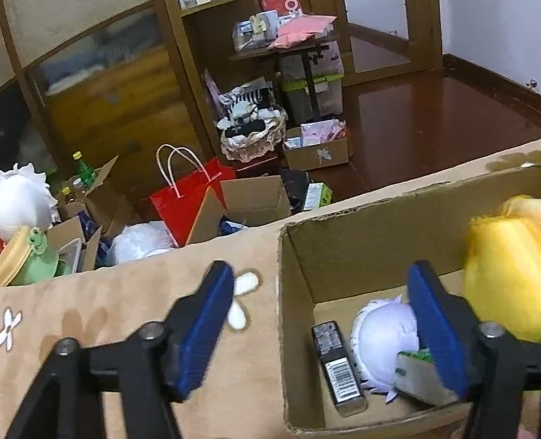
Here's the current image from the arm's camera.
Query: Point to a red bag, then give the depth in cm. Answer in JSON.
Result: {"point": [193, 197], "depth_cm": 78.8}
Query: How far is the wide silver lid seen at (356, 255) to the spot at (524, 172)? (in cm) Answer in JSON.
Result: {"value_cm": null}
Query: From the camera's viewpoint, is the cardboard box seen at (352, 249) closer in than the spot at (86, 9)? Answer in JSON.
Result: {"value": true}
